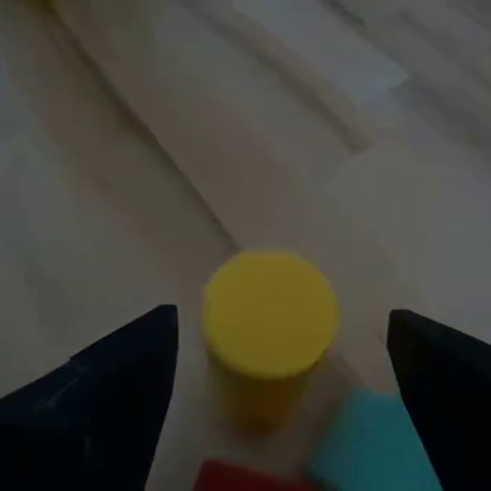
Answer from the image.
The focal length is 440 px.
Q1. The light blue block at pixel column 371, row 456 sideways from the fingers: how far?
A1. Right by 2.3 cm

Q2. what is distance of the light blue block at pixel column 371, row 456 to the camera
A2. 12.0 cm

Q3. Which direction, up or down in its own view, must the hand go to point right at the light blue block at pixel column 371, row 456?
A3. Down

